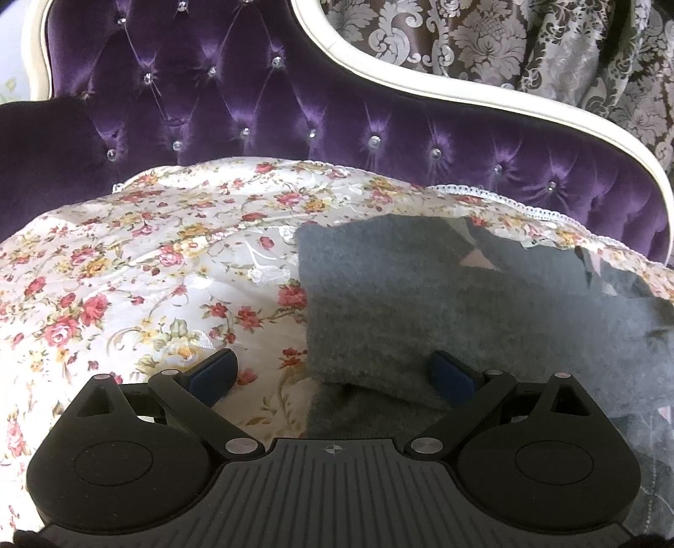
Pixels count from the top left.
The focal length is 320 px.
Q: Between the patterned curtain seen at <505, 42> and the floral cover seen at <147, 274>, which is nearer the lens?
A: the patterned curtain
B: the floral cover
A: B: the floral cover
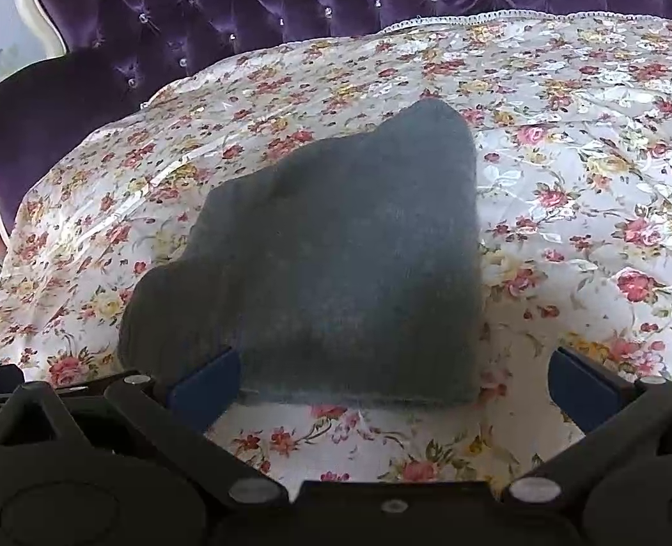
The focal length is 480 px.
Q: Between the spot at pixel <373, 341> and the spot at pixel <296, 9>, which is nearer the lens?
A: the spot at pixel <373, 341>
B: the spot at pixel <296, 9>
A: A: the spot at pixel <373, 341>
